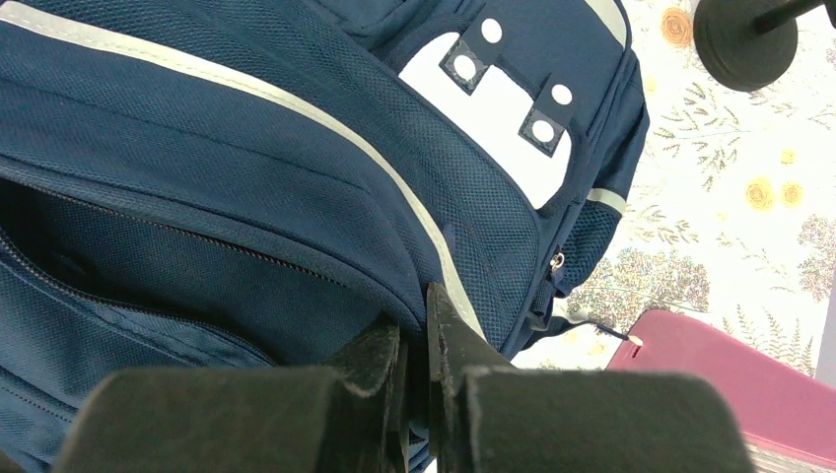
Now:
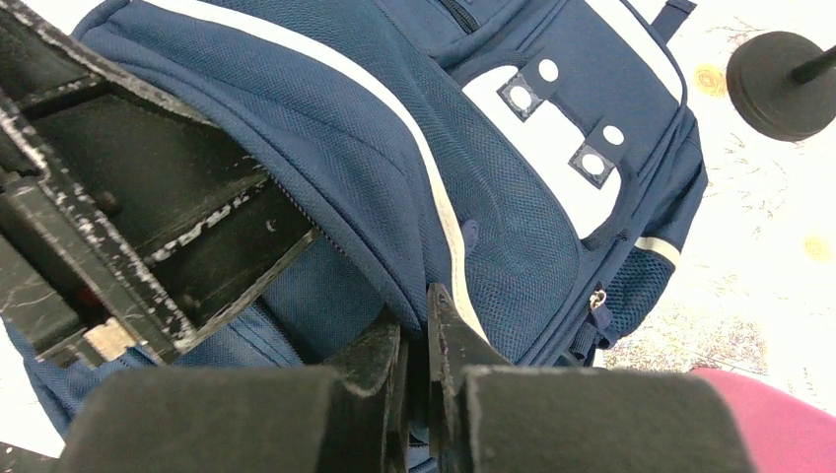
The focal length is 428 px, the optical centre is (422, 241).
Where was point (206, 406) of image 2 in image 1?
on the gripper
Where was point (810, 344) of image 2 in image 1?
[745, 283]
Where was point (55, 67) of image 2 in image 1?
moved
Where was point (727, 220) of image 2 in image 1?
[683, 171]
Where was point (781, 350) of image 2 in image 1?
[721, 290]
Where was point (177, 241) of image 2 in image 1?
moved
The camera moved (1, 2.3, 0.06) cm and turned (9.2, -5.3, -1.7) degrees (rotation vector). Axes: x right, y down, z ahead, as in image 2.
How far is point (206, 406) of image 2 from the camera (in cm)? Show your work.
In image 1: it moves with the camera, so can't triangulate
Depth ≈ 3.2 cm
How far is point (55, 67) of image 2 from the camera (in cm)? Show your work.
In image 1: it moved, so can't triangulate
Depth ≈ 9.4 cm
